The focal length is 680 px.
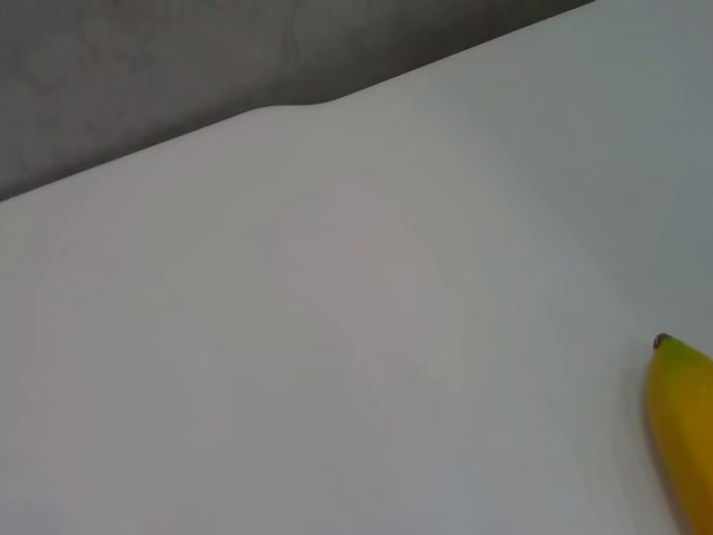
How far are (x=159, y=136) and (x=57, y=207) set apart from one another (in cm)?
8.8

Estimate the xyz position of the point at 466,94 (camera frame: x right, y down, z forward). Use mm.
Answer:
(77, -116, 448)

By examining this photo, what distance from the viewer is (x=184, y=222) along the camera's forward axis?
1.345 feet

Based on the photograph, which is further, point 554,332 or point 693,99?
point 693,99

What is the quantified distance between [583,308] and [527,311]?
2.6 centimetres

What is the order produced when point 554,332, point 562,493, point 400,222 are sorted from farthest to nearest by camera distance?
point 400,222 > point 554,332 > point 562,493

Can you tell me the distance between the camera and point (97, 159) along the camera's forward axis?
478 millimetres

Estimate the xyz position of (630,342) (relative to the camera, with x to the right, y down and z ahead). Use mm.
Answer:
(127, 33, 310)

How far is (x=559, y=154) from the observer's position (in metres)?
0.40

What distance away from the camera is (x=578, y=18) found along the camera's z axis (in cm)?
48.4

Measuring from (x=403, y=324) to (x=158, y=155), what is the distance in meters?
0.23

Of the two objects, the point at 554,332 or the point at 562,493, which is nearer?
the point at 562,493

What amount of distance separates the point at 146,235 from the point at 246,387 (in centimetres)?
13.4

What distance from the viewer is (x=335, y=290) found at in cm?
35.6

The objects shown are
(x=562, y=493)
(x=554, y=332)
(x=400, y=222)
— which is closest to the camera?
(x=562, y=493)

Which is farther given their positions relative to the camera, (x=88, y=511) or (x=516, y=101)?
(x=516, y=101)

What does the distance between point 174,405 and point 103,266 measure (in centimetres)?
11.4

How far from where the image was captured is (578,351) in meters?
0.31

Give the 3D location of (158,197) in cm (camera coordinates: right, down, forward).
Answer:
(-12.0, -4.6, 43.0)

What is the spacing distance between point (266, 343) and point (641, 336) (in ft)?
0.58

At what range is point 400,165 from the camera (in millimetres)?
412

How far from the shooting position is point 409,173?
406 mm

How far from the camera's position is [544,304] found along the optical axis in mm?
330
